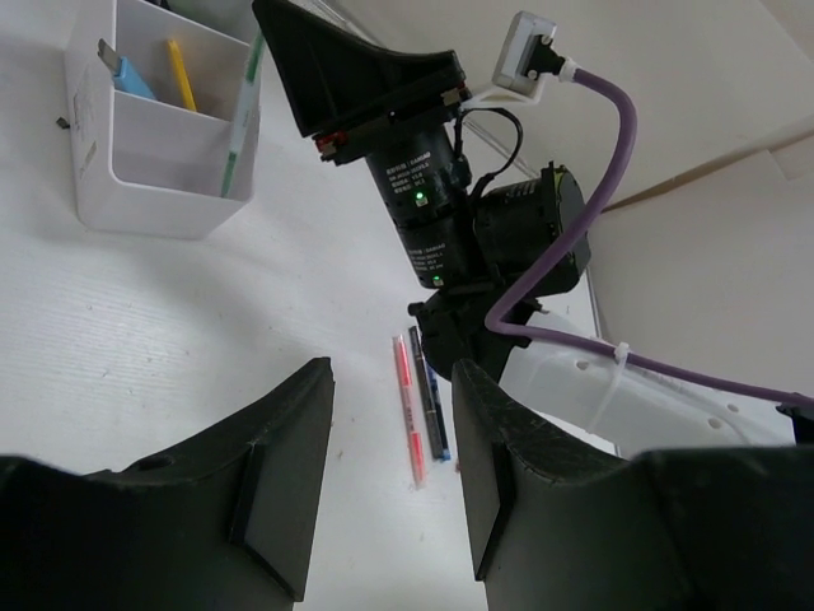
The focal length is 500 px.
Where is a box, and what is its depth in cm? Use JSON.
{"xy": [153, 191], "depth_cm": 30.5}
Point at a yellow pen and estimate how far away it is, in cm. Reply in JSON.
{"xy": [182, 74], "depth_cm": 32.5}
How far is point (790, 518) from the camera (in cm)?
3.2
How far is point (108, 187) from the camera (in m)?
0.295
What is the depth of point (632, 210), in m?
1.016
